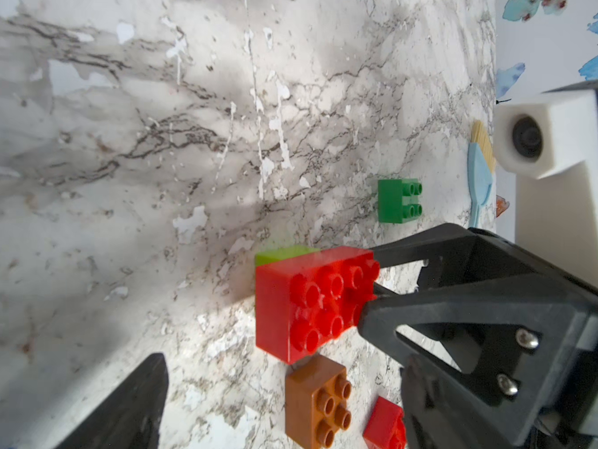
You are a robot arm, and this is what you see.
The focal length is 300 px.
what sideways move puts the gripper in line with the green brick at 398,194?
Options: 0.087 metres left | 0.087 metres right
Answer: 0.087 metres right
